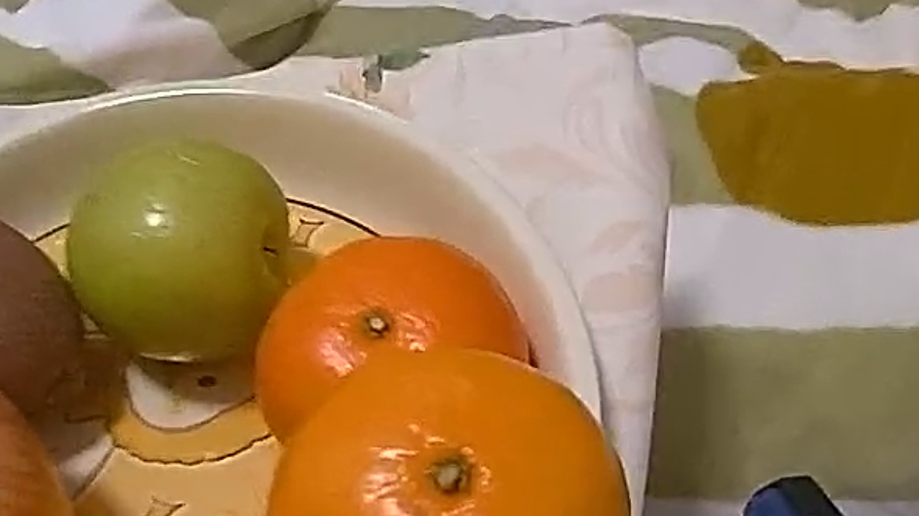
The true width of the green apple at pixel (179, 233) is 5.3 cm.
